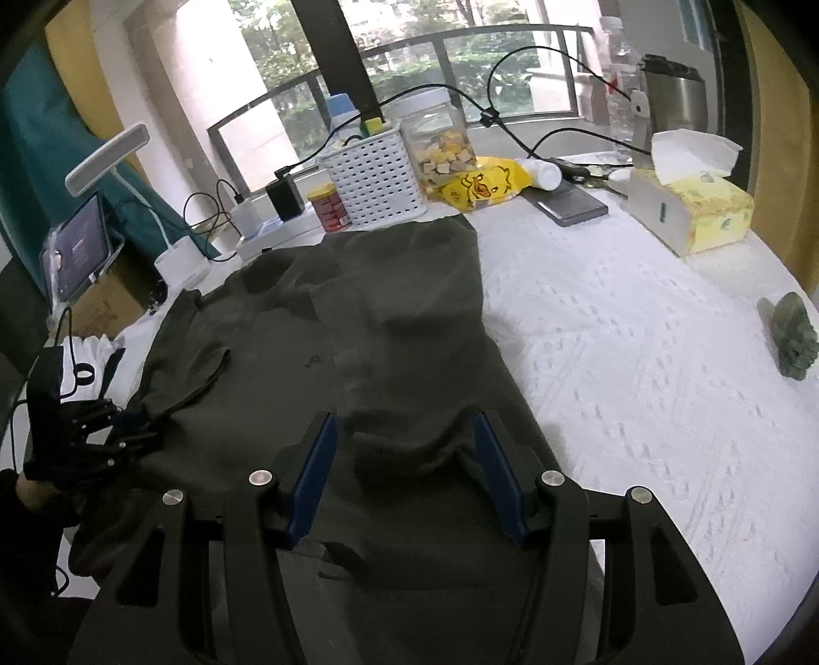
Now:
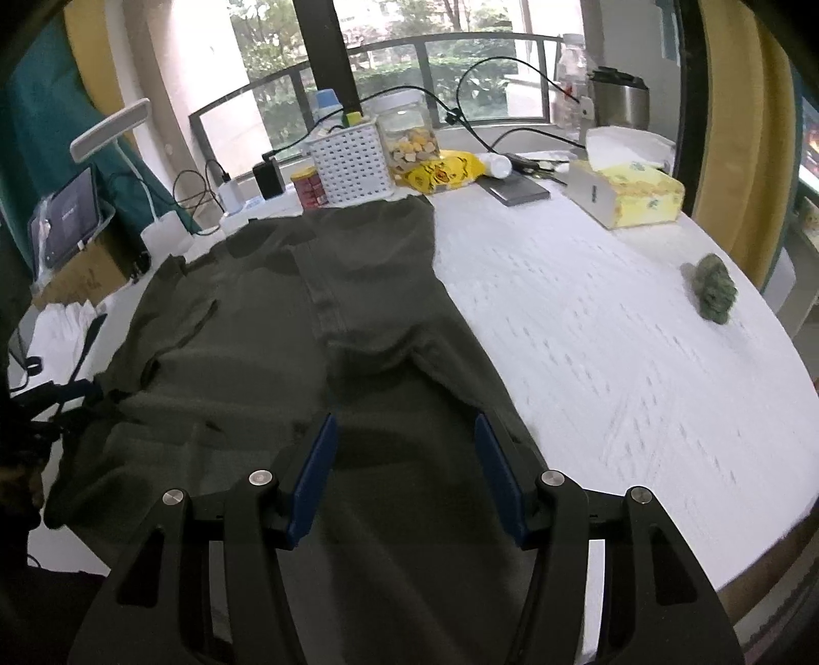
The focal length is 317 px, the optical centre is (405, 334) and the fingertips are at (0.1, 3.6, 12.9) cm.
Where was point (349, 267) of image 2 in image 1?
[379, 314]
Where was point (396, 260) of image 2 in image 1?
[436, 310]
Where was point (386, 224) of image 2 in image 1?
[421, 255]
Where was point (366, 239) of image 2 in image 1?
[397, 276]
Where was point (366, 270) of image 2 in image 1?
[399, 323]
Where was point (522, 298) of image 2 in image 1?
[592, 363]
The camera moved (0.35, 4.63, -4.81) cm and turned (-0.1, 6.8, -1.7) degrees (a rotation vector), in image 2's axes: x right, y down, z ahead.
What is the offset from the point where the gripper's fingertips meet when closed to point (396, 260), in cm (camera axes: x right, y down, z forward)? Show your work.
Match in image 1: (436, 310)
Lens distortion: small
Without the rotation = (436, 310) rotated by (0.1, -6.8, 1.7) degrees = (399, 310)
Disparity in y = 310 − 260 = 50 px
Pixels from centre = 310 − 334 = -24 px
Depth = (focal length × move down − pixels from centre × move ahead) / disparity = (317 × 4.63 − (-24) × (-4.81)) / 50 = (1467.71 − 115.44) / 50 = 1352.27 / 50 = 27.0 cm
Right of the camera ≈ -0.8 cm
Down from the camera ≈ -6.5 cm
From the fingertips = (right, down, depth) − fingertips = (-0.8, -6.5, 27.0) − (0.1, 3.6, 12.9) = (-0.9, -10.1, 14.1) cm
Between the fingers? no
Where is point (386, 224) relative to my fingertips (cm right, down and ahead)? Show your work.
Match in image 1: (421, 255)
Lens distortion: too large to triangulate
Depth ≈ 31.8 cm
Right of the camera ≈ -2.0 cm
Down from the camera ≈ -11.5 cm
From the fingertips = (right, down, depth) − fingertips = (-2.0, -11.5, 31.8) − (0.1, 3.6, 12.9) = (-2.1, -15.1, 18.9) cm
Between the fingers? no
